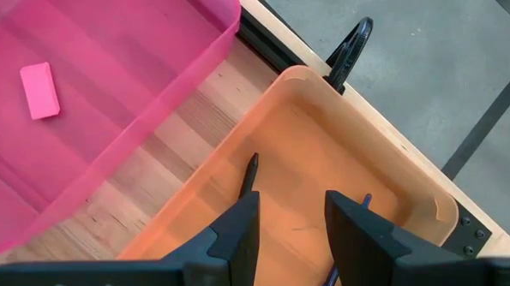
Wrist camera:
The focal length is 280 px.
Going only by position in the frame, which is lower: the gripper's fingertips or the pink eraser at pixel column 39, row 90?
In the frame, the gripper's fingertips appear lower than the pink eraser at pixel column 39, row 90.

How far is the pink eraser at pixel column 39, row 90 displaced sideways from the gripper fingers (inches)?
Estimate: 8.5 inches left.

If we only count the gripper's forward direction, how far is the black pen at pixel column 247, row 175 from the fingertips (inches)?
Estimated 5.9 inches.

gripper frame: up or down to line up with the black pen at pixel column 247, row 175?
Go down.

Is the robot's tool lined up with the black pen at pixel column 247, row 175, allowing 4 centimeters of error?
No.

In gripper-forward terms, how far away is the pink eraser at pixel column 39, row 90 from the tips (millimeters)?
Still 156 millimeters.

